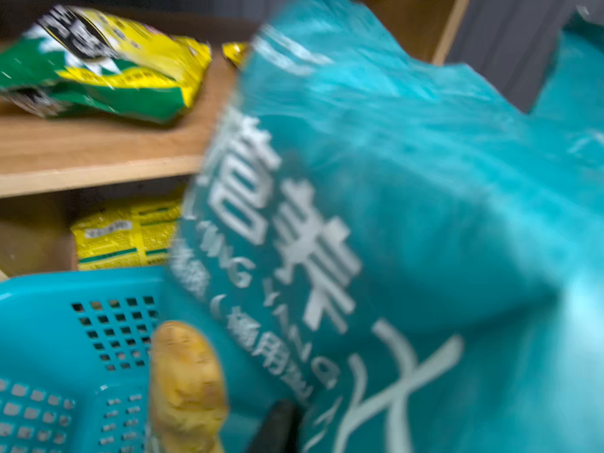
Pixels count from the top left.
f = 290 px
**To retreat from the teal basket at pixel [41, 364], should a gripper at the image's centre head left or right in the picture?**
right

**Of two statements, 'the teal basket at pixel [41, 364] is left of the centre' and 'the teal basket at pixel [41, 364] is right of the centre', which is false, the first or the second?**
the second

